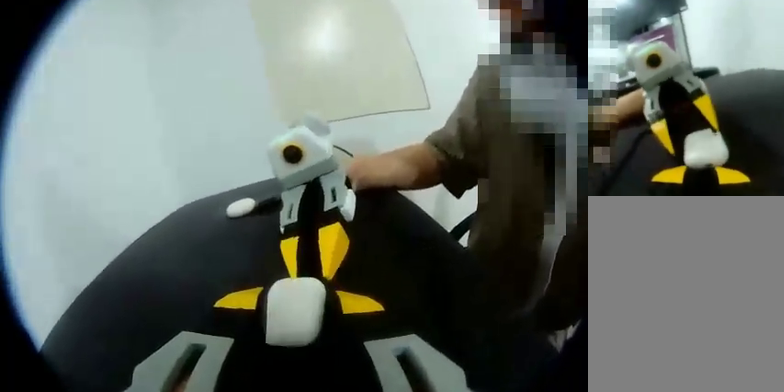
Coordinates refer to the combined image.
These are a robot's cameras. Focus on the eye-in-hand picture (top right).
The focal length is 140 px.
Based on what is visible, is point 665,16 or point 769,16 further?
point 665,16

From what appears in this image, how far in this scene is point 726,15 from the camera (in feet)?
2.750

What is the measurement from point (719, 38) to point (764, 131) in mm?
1034

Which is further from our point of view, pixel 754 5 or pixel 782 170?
pixel 754 5

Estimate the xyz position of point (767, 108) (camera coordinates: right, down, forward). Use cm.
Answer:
(14.5, 1.8, 21.9)

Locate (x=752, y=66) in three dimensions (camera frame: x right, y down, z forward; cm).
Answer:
(40.5, -20.0, 77.4)

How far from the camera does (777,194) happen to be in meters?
0.070

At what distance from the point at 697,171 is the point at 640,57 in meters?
0.173

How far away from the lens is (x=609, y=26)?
2.806 feet

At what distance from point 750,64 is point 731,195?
2.840 feet

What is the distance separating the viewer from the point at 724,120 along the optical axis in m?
0.225

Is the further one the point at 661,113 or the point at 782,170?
the point at 661,113

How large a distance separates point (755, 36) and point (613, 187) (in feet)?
2.794

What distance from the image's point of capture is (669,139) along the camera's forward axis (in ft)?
0.495

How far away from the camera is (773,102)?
239mm

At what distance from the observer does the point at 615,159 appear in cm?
17.7

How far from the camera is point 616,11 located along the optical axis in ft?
2.521
